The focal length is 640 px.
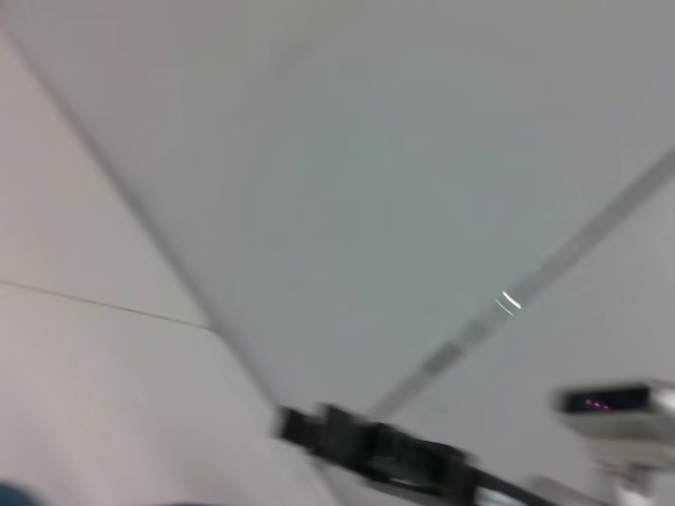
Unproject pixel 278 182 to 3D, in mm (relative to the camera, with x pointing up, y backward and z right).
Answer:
(89, -763, -61)

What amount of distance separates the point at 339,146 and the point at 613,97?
0.297 metres

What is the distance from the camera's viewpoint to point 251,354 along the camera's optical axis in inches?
28.83

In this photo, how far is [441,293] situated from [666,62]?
333 mm

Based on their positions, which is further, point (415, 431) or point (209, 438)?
point (415, 431)

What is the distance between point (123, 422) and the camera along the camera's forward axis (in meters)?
0.432

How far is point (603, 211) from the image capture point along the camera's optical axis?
2.183 ft

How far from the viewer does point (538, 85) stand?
2.309ft

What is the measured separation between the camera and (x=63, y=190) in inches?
25.37

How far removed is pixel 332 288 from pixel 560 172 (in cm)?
27.4

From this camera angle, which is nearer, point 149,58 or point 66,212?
point 66,212

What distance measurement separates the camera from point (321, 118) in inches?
30.05

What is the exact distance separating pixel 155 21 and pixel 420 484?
2.313ft

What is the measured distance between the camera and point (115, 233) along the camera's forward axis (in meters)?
0.680

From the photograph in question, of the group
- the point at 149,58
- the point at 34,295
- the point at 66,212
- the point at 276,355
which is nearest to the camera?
the point at 34,295

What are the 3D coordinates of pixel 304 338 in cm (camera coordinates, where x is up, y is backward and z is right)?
(-9.2, -72.2, -2.9)

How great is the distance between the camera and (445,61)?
2.413 feet

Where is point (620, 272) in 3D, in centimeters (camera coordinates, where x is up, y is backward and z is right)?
(-1.5, -65.2, 29.2)

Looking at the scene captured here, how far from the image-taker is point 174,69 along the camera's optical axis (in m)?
0.824

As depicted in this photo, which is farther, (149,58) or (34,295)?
(149,58)

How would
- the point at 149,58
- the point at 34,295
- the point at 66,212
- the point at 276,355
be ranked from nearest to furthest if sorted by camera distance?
the point at 34,295, the point at 66,212, the point at 276,355, the point at 149,58

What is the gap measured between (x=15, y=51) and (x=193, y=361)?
1.723 ft

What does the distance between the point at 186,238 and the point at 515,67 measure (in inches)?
16.81
